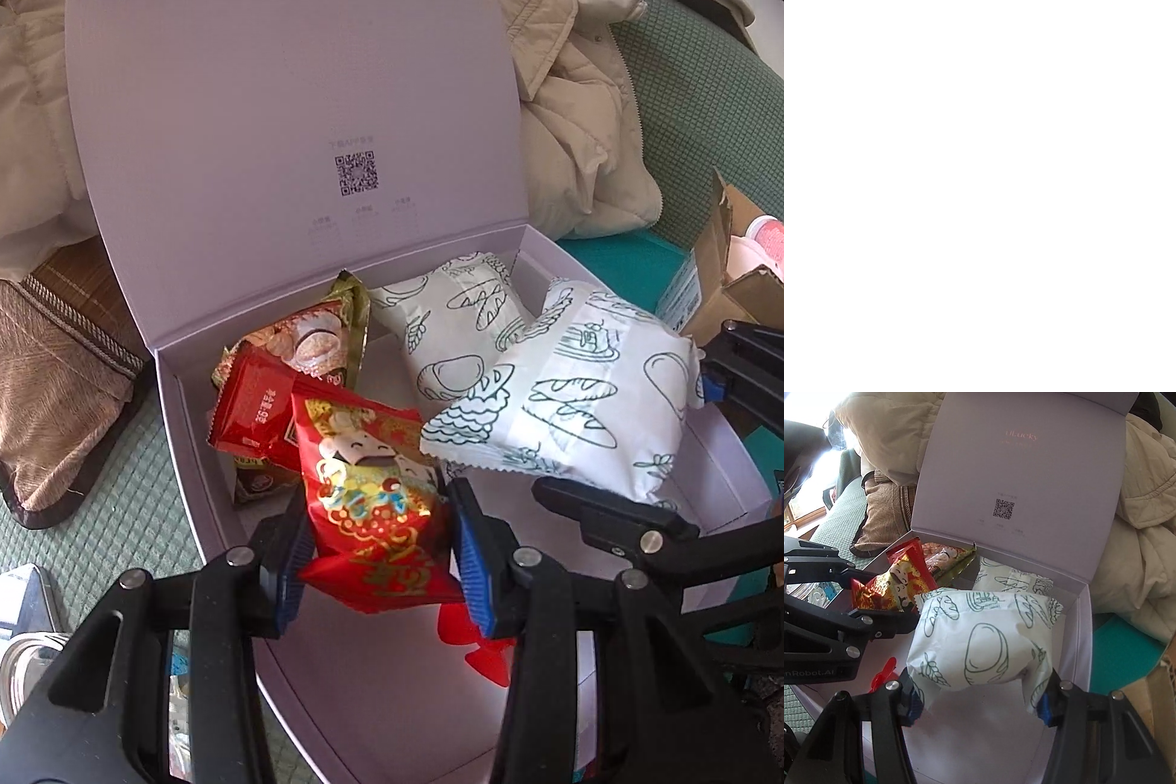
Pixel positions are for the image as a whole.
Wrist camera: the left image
camera depth of point x=433, y=210	6.7 inches.
estimated depth of the white bread pouch near x=578, y=399	3.7 inches.
3D distance between the red snack packet near x=375, y=502 and point x=433, y=210	5.7 inches.
the open lavender box near x=185, y=434 depth value	5.1 inches.
